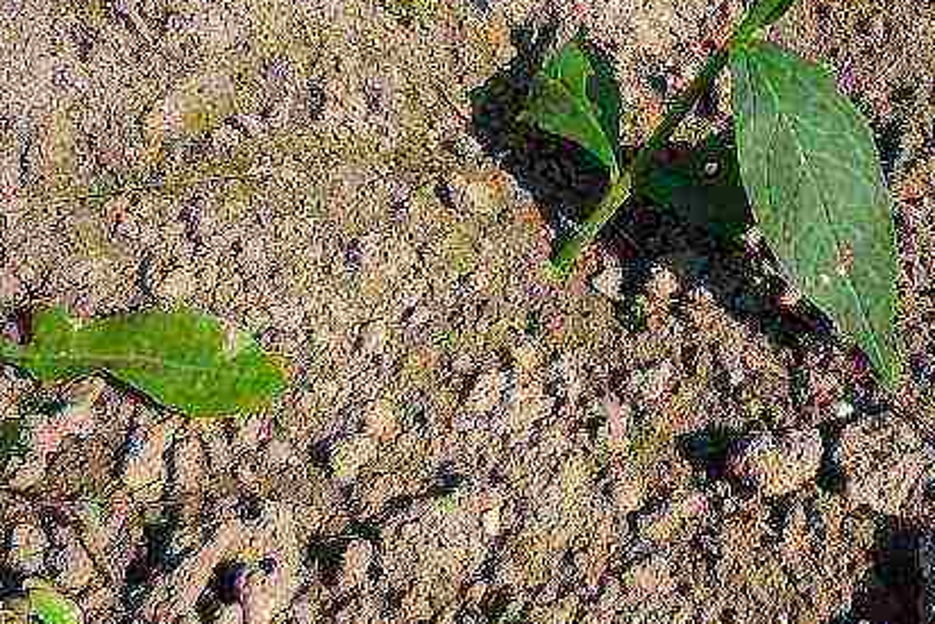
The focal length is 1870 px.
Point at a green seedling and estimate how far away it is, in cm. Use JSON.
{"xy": [761, 166], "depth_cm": 39.6}
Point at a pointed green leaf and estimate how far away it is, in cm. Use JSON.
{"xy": [818, 196], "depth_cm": 39.6}
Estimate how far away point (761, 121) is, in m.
0.396
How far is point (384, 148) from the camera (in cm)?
45.8
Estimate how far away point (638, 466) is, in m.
0.408
